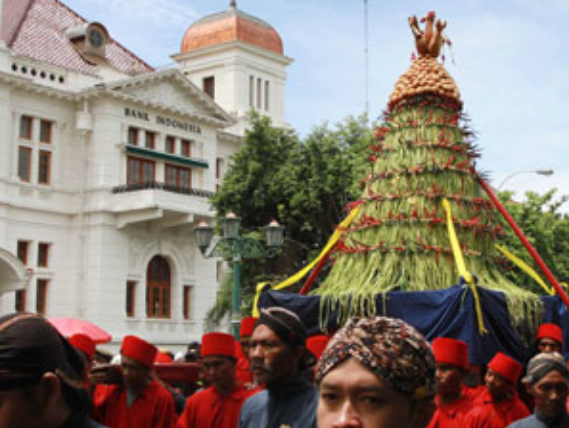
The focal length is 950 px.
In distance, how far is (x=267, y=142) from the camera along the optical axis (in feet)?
109

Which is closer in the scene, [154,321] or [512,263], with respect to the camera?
[512,263]

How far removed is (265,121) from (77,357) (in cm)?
3161

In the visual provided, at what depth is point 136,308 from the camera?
124ft

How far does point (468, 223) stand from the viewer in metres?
10.5

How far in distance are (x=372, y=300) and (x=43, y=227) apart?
28205 mm

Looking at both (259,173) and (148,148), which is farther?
(148,148)

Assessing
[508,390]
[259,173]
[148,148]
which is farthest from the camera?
[148,148]

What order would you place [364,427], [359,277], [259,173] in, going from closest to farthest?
[364,427], [359,277], [259,173]

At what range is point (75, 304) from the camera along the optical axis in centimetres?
3668

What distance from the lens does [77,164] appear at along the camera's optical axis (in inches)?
1481

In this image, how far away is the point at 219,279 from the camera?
137ft

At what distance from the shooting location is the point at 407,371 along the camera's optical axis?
2121mm

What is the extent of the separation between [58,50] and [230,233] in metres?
24.3

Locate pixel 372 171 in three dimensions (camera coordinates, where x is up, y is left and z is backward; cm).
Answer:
(50, -104, -1120)

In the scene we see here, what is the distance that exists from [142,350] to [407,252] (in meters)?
3.86

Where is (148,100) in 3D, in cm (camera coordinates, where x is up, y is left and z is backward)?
(457, 550, -3857)

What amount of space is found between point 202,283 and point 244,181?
344 inches

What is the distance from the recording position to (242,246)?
60.6 ft

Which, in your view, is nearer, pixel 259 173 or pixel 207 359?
pixel 207 359

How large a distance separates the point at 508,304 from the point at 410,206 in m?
1.53

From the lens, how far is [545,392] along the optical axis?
5002 millimetres

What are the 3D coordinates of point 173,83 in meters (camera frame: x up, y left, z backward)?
(5.44, 4.65, -39.86)
